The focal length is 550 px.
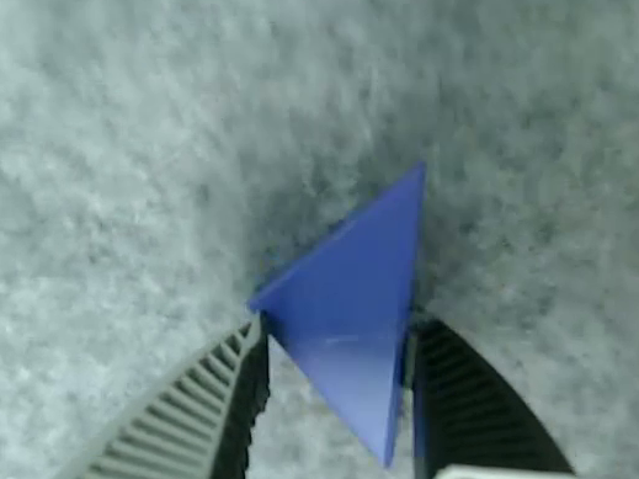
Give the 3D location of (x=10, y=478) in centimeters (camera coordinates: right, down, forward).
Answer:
(-7.7, 5.9, 14.0)

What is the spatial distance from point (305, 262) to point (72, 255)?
0.05 metres

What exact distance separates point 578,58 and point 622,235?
3.7 centimetres

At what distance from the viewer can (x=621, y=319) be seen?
0.12m

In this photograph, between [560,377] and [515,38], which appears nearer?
[515,38]

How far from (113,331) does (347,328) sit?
5.4 centimetres

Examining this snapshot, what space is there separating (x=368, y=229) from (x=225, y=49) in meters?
0.04

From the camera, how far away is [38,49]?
0.11 meters

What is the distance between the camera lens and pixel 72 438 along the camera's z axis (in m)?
0.14

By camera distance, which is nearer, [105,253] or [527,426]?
[527,426]

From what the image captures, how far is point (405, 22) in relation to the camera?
0.10 meters

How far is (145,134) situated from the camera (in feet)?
0.37

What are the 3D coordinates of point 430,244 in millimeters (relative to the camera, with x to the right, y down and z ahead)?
(23, 1, 116)

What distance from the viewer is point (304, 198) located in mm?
115

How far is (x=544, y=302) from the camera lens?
4.68 inches

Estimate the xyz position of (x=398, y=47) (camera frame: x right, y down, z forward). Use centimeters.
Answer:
(1.5, -3.6, 10.5)

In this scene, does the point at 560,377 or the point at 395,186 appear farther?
the point at 560,377

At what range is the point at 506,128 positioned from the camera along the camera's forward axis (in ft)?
0.36

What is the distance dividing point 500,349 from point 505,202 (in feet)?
0.11

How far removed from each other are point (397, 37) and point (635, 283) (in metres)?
0.07

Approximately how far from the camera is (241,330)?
113 millimetres
